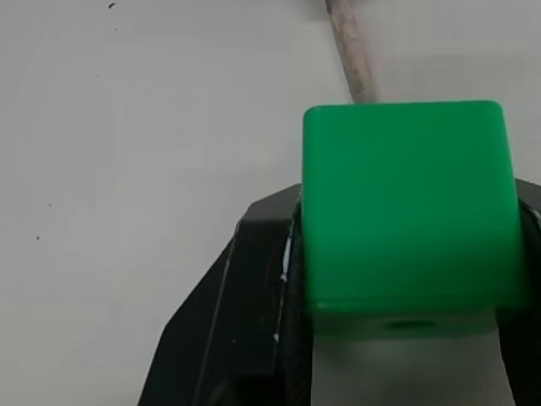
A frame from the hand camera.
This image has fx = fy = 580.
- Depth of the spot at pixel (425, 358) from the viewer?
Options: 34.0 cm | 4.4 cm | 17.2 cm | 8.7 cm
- 8.7 cm
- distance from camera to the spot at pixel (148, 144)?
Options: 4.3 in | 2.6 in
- 4.3 in
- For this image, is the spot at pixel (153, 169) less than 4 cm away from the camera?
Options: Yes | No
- No
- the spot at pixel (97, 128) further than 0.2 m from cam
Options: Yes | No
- No
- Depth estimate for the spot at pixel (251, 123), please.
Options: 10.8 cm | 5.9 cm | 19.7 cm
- 10.8 cm
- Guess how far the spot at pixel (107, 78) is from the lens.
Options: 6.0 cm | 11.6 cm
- 11.6 cm
